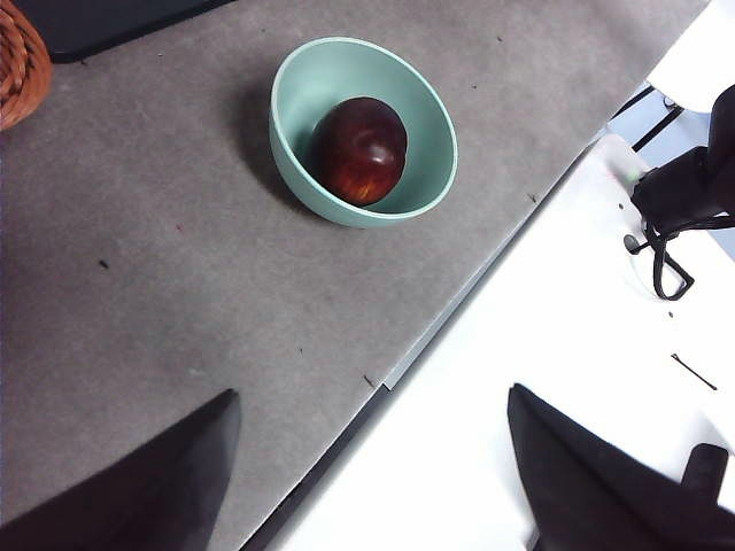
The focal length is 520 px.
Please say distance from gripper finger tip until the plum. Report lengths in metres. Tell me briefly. 0.203 metres away.
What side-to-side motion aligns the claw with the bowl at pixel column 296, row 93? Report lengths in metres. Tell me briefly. For the bowl: 0.051 metres to the left.
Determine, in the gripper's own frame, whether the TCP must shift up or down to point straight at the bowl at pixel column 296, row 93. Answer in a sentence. The gripper should go up.
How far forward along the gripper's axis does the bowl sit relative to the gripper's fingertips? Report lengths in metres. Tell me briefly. Something like 0.246 metres.
